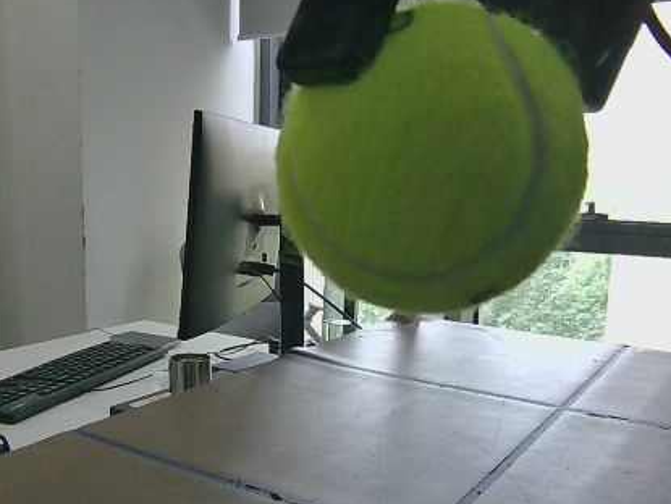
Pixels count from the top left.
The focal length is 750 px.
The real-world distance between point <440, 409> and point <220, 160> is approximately 0.484m.
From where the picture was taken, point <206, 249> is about 1.070m away.
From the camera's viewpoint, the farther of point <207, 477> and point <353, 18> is point <207, 477>.
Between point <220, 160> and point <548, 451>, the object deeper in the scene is point <220, 160>.
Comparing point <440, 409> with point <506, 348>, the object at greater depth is point <506, 348>.
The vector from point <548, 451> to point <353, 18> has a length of 0.647m.
